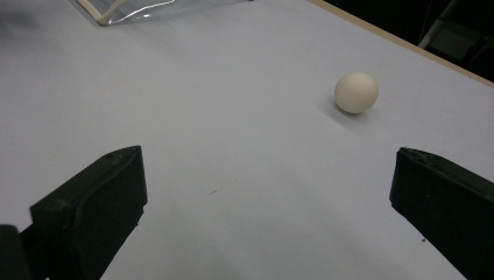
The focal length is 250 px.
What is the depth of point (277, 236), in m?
0.160
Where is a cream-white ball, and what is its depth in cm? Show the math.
Position in the image: (357, 89)
Opposite edges: (356, 72), (356, 112)
Apparent size = 112 - 72 = 40 px
Physical size ≈ 3.7 cm
Distance = focal length · physical size / apparent size = 250 · 3.7 / 40 = 23.1 cm
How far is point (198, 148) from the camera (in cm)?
19.7
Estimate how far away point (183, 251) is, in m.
0.146
